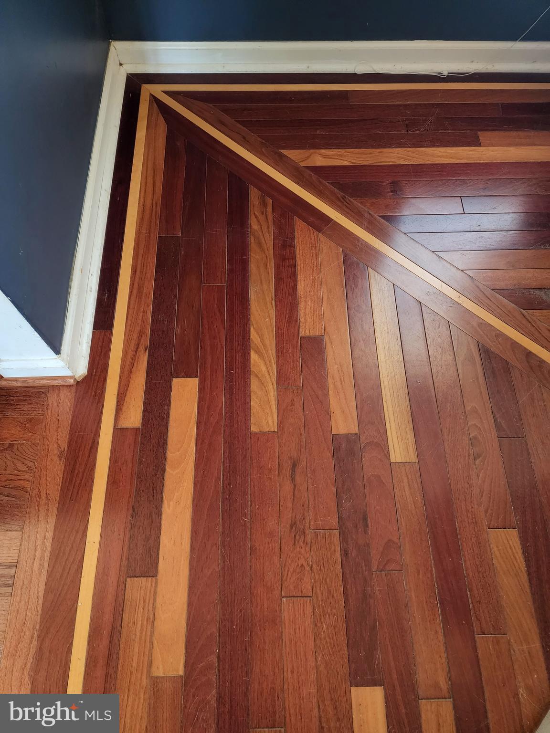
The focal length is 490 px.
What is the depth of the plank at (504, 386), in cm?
108.0
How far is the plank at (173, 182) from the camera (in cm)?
130.6
